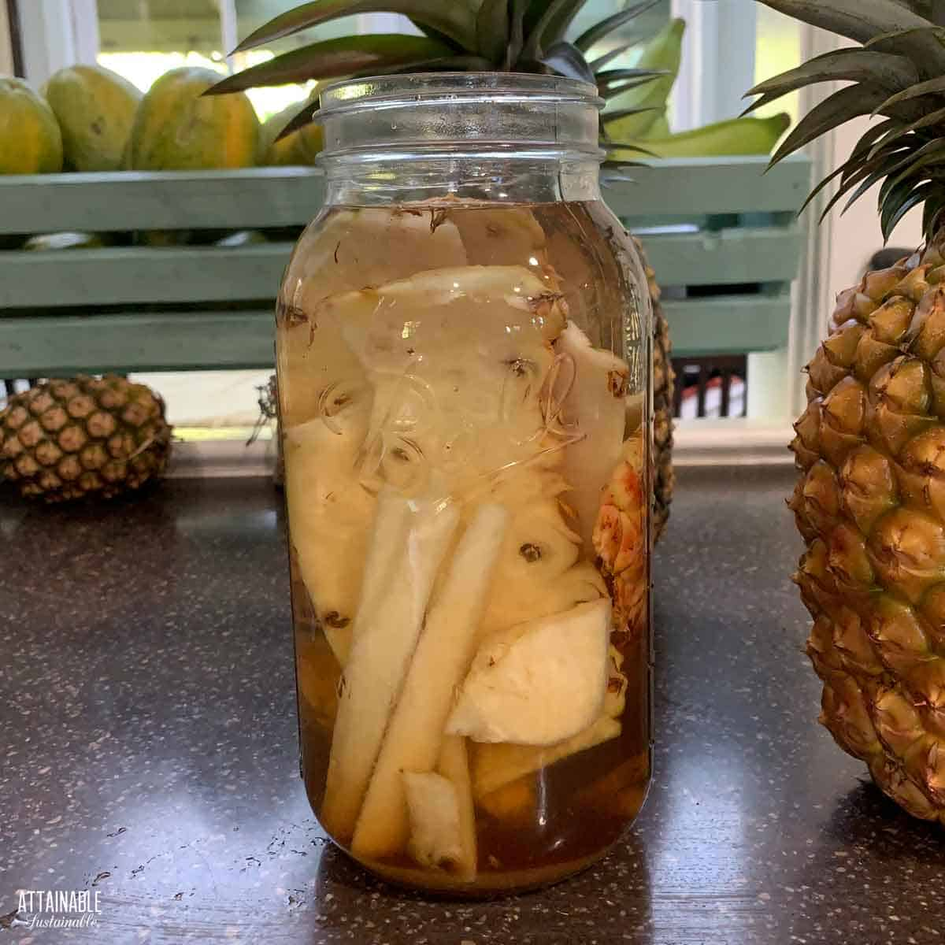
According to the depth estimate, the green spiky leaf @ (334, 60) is 63.7 centimeters from the camera.
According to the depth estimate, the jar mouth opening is 45.3 centimeters from the camera.
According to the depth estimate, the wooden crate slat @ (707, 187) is 87.3 centimeters from the camera.
